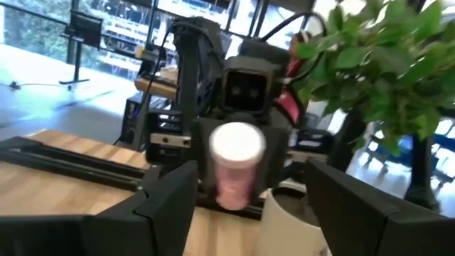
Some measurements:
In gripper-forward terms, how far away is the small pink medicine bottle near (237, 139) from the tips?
~0.012m
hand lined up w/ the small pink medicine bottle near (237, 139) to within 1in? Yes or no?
yes
